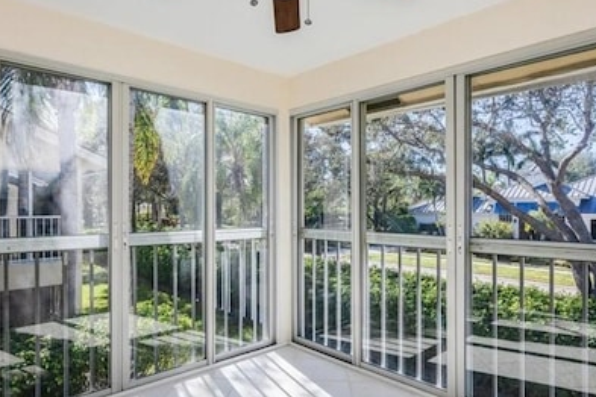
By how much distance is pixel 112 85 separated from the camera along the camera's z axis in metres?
2.82

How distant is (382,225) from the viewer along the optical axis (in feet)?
10.2

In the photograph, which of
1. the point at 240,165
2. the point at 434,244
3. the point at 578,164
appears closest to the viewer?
the point at 578,164

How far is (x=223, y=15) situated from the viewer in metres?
2.57

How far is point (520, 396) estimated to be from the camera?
239 cm

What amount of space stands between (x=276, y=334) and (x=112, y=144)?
207cm

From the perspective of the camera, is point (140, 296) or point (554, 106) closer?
point (554, 106)

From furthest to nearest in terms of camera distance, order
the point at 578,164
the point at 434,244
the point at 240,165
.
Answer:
1. the point at 240,165
2. the point at 434,244
3. the point at 578,164

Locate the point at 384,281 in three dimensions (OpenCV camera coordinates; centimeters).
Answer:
(66, 63, 317)

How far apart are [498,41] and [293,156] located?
1856mm

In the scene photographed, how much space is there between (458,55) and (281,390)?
2419mm

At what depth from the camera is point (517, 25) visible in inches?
92.3

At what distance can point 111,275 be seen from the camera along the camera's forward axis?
278cm

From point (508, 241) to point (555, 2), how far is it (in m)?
1.29

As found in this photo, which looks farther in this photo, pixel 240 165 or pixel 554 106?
pixel 240 165

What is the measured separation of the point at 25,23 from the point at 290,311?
2812 millimetres

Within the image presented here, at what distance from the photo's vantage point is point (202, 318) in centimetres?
325

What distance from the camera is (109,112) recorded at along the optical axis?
2.83 metres

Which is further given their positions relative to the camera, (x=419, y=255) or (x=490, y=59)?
(x=419, y=255)

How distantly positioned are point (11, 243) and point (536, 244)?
295 cm

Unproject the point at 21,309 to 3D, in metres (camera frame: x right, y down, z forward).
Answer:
(-1.63, 0.66, 2.50)

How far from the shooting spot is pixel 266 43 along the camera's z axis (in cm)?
298

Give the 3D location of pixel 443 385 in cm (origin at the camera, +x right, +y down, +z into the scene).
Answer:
(95, 123, 270)
